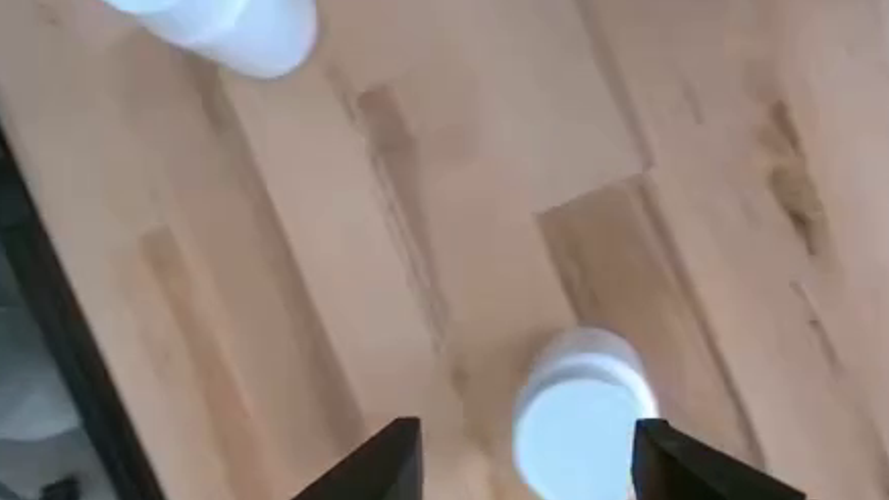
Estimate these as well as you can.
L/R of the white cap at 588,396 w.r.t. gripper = right
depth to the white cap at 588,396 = 0.160 metres
